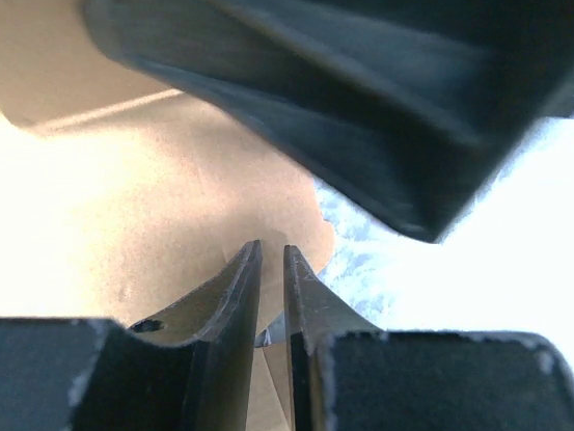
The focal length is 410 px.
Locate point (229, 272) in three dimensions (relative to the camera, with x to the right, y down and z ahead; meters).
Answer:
(-0.016, 0.016, 0.112)

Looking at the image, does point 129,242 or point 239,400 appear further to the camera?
point 129,242

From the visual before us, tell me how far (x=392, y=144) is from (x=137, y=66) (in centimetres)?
5.1

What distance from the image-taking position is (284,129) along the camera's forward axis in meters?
0.074

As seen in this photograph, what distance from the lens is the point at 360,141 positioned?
0.071 m

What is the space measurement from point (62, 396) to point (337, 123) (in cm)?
5.8

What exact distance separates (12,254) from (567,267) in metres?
0.268

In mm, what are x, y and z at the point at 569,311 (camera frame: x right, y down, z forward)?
(161, 54, 231)

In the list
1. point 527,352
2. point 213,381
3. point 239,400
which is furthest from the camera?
point 239,400

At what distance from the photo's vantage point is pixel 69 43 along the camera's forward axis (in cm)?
8.1

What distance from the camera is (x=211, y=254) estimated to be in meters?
0.147

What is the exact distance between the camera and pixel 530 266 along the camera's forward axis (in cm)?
21.9

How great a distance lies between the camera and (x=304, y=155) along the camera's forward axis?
72 mm

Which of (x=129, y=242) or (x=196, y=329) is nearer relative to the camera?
(x=196, y=329)

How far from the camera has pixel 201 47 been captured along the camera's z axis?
0.069 metres

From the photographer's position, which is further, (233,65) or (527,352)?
(233,65)

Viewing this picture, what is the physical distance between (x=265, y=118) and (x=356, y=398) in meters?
0.055

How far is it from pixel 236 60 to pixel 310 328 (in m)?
0.049

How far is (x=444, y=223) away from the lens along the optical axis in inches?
2.48

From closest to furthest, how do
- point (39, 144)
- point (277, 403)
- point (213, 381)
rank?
point (213, 381) < point (39, 144) < point (277, 403)

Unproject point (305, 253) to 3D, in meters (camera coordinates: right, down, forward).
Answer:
(0.007, 0.015, 0.163)

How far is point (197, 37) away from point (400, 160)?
0.040 m

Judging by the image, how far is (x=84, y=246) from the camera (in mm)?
130
